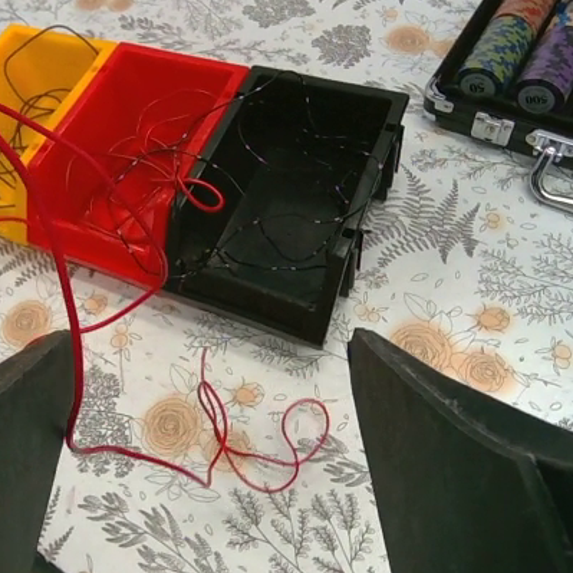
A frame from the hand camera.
Question: Set the gripper width for the black open-topped plastic bin located at column 300, row 152: how wide is it? Use a full sentence.
Answer: A grasp on the black open-topped plastic bin located at column 300, row 152 requires a jaw opening of about 116 mm.

Question: I'd like the real length of the black open-topped plastic bin located at column 300, row 152, please. Use a full sentence.
Answer: The actual length of the black open-topped plastic bin located at column 300, row 152 is close to 183 mm.

Question: I need the actual distance from the black open-topped plastic bin located at column 300, row 152 to the yellow bin located at column 46, row 71, not the on-screen one. Use a full sentence.
Answer: The actual distance between the black open-topped plastic bin located at column 300, row 152 and the yellow bin located at column 46, row 71 is close to 251 mm.

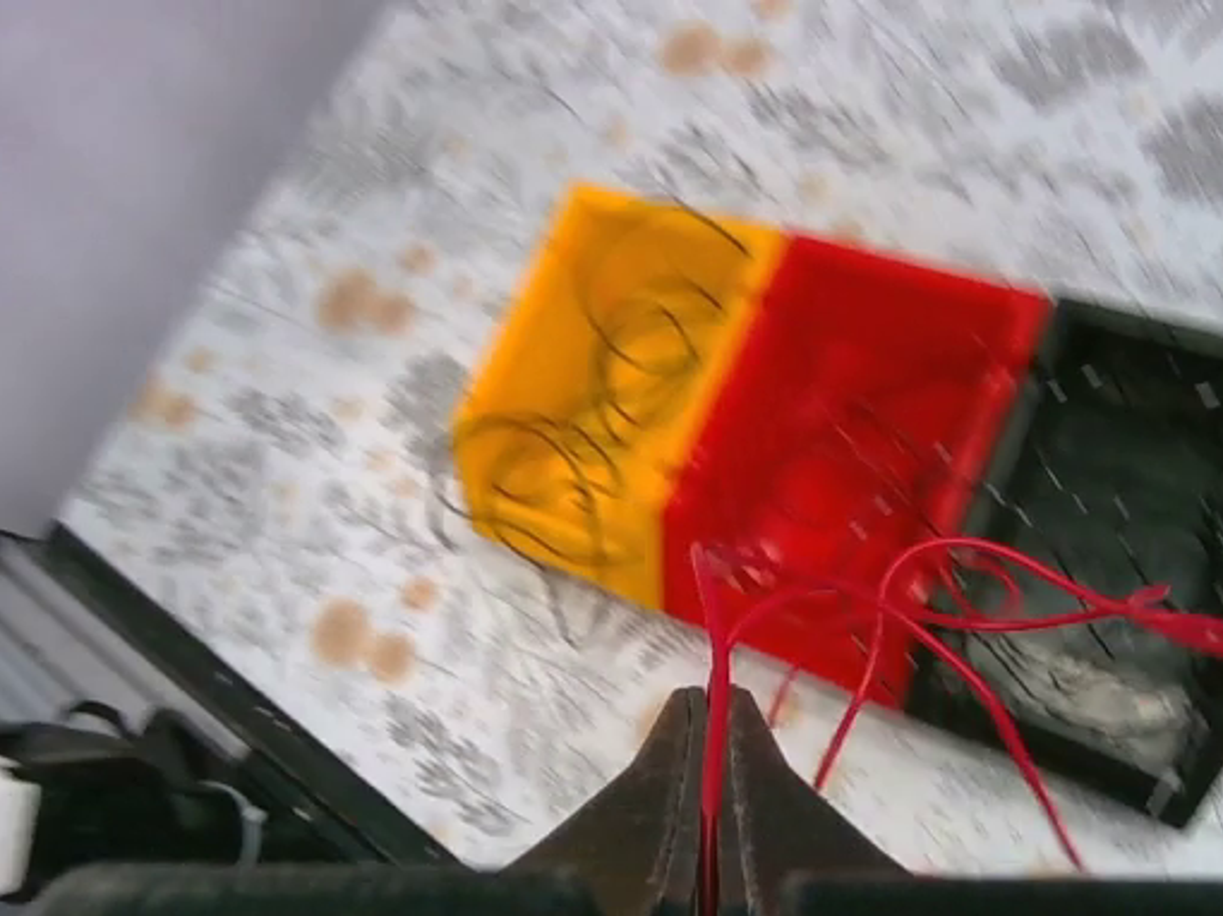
Question: I'd like the real length of the yellow bin located at column 581, row 418, please. Use a full sentence.
Answer: The actual length of the yellow bin located at column 581, row 418 is close to 180 mm.

Question: I need the actual distance from the black open-topped plastic bin located at column 1171, row 454 to the yellow bin located at column 581, row 418, not the on-screen one. Use a full sentence.
Answer: The actual distance between the black open-topped plastic bin located at column 1171, row 454 and the yellow bin located at column 581, row 418 is close to 296 mm.

